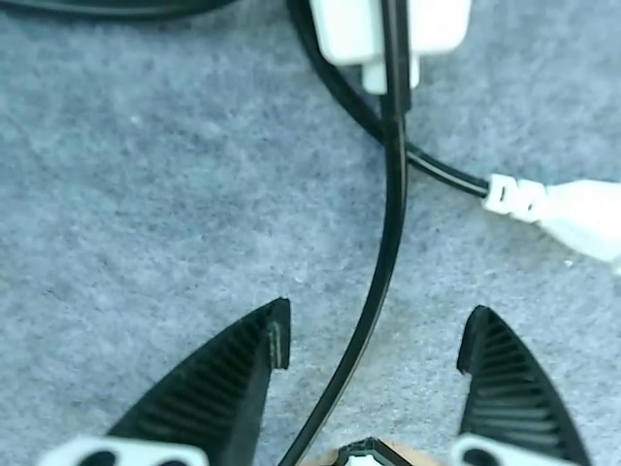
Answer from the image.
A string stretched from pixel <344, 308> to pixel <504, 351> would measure 6 centimeters.
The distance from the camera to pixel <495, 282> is 14 centimeters.
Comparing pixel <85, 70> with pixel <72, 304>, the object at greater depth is pixel <72, 304>.
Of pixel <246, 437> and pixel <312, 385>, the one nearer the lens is pixel <246, 437>.
